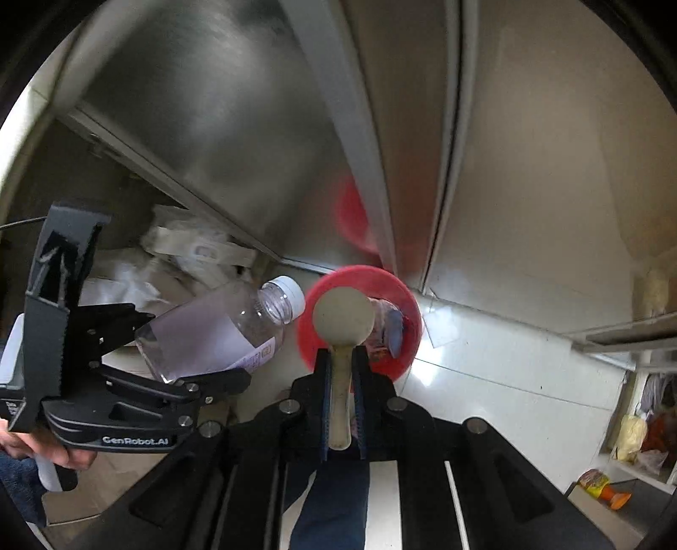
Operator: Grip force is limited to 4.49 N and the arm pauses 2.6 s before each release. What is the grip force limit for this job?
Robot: 4.49 N
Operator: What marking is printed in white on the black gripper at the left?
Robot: It is marked "GenRobot.AI".
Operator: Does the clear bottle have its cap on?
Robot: Yes, the clear bottle has a white cap on it.
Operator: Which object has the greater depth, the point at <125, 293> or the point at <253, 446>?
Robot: The point at <125, 293>
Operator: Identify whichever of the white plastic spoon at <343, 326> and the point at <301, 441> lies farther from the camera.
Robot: The white plastic spoon at <343, 326>
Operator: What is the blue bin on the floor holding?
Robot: The bin on the floor is red or pinkish-red, not blue, and it holds some rubbish.
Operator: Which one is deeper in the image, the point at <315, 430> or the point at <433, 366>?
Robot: The point at <433, 366>
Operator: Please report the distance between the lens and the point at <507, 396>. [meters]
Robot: 0.502 m
